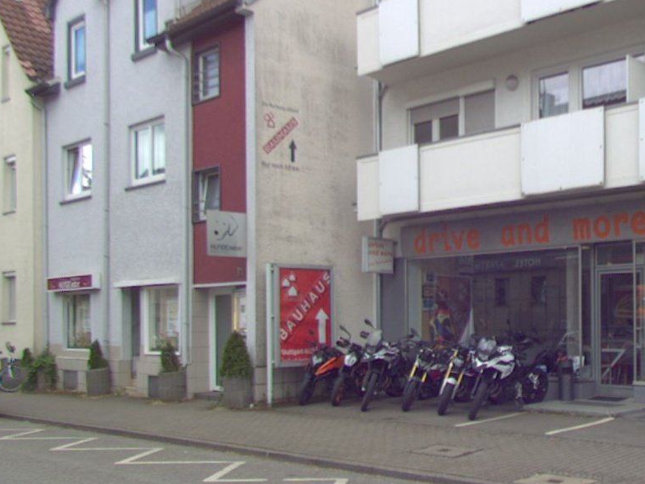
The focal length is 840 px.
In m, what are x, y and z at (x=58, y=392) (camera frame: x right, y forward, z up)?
(-6.43, 22.34, -3.69)

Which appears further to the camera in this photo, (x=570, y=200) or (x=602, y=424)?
(x=570, y=200)

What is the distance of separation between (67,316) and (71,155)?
3.96 meters

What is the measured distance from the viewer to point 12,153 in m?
24.6

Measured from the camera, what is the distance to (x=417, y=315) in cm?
1688

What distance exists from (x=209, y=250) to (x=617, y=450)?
33.9ft

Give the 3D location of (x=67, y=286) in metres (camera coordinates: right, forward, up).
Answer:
(-6.01, 21.86, -1.10)

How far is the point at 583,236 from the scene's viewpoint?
1331cm

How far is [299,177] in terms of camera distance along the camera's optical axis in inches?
657

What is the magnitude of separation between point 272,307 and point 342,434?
4062mm

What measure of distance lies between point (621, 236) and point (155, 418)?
28.6 ft

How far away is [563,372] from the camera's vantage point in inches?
524

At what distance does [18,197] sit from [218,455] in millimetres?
14692

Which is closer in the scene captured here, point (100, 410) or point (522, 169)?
point (522, 169)

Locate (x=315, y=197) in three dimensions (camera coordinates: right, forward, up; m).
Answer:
(-0.08, 16.90, 0.84)

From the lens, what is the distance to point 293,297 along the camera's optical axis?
623 inches

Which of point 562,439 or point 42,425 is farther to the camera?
point 42,425

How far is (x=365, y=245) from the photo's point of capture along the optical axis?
16627 millimetres

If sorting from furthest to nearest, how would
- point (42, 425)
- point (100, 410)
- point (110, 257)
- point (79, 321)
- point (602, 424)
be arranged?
point (79, 321) > point (110, 257) > point (100, 410) > point (42, 425) > point (602, 424)

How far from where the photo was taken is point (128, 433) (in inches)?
555

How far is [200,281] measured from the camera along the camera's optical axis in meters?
17.8

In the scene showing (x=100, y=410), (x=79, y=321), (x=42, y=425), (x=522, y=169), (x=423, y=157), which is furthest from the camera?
(x=79, y=321)

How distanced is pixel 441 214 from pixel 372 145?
286 cm
